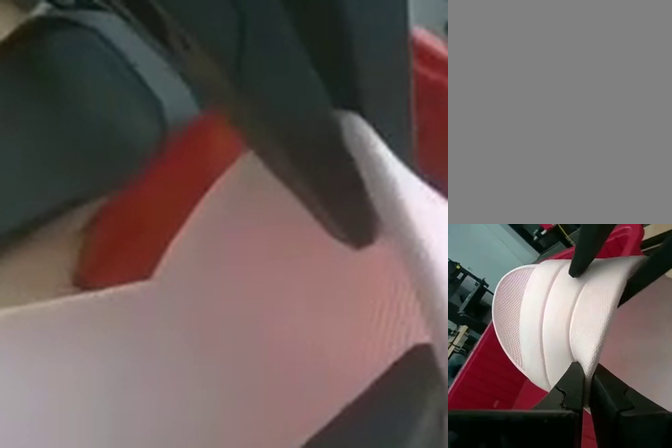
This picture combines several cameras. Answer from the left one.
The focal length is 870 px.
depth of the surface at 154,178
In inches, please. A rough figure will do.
Roughly 18 in.
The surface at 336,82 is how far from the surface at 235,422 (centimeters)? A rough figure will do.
Just about 5 cm.
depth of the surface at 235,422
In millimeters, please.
It's about 121 mm away.
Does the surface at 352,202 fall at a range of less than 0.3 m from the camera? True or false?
True
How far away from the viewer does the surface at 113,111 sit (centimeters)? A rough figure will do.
Somewhere near 54 cm.
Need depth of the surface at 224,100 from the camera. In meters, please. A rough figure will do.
The camera is 0.12 m from the surface at 224,100.
